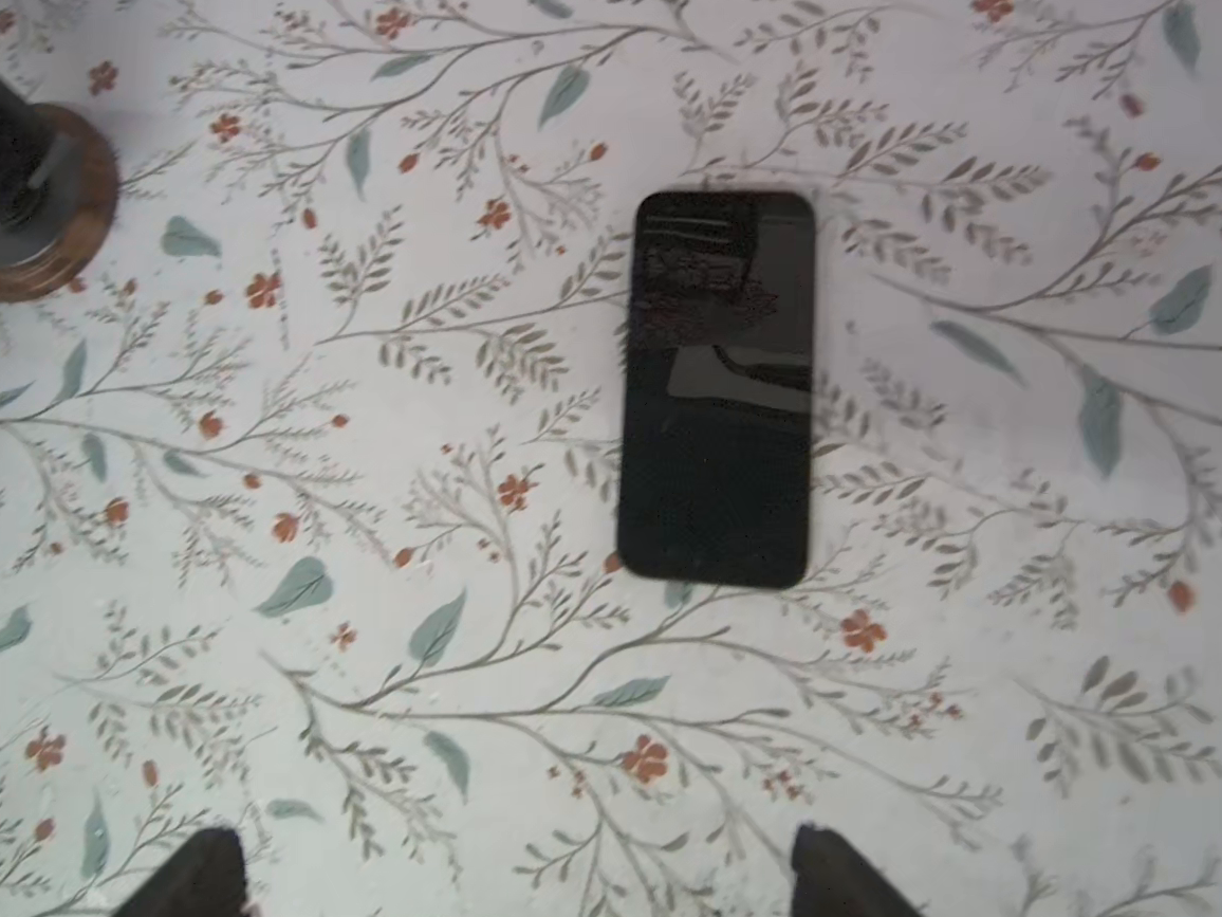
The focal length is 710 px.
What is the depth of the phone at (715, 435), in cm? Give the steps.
Real size ≈ 14.6 cm
Opposite edges: (710, 583), (724, 192)
Size in the image = √((724 − 710)² + (583 − 192)²) = 391 px
Depth = focal length × real size / size in the image = 710 × 14.6 / 391 = 26.5 cm
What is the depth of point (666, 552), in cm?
26.7
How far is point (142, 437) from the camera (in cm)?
31.1
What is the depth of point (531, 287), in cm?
30.0
